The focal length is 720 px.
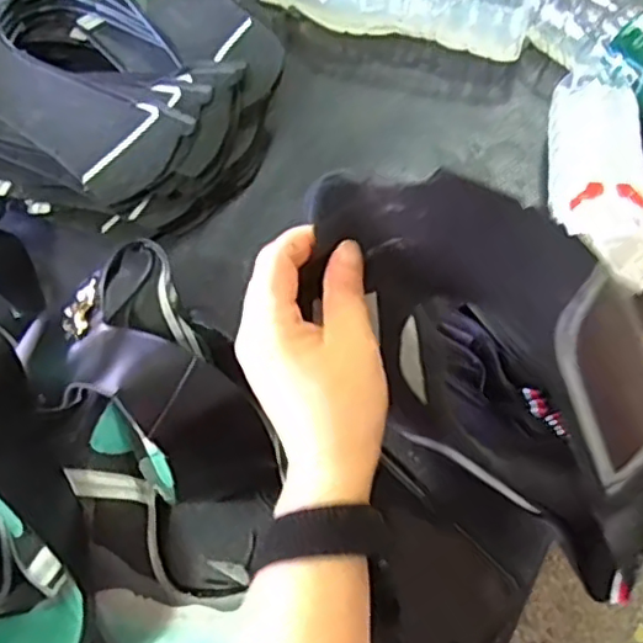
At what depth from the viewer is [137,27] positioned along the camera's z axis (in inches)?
23.79

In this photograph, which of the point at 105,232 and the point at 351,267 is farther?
the point at 105,232

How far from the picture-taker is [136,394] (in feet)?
1.123

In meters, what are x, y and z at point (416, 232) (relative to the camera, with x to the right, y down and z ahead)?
(0.042, -0.039, 0.318)

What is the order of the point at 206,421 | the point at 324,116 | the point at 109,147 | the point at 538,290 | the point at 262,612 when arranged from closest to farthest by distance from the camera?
the point at 262,612
the point at 538,290
the point at 206,421
the point at 109,147
the point at 324,116

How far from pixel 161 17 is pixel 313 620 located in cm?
49.8

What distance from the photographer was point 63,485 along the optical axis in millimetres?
418

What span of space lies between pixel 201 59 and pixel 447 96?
199mm

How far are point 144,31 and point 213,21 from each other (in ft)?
0.186

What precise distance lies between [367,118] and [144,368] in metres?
0.331

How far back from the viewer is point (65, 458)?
425 mm

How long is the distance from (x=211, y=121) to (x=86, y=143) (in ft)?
0.298

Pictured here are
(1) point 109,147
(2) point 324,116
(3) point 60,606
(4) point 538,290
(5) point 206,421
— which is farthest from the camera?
(2) point 324,116

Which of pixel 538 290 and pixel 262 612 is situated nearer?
pixel 262 612

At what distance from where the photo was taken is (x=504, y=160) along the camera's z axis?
1.861 feet

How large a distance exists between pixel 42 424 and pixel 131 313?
0.082 meters

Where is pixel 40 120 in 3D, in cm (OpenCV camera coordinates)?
(-20.5, -14.6, 55.9)

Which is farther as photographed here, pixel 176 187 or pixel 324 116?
pixel 324 116

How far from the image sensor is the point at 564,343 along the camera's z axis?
13.04 inches

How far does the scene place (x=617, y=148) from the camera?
0.513 metres

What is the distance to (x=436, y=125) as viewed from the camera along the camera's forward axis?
592 millimetres

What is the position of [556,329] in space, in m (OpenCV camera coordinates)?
(0.110, 0.004, 0.331)

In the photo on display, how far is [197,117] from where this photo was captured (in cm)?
54.9
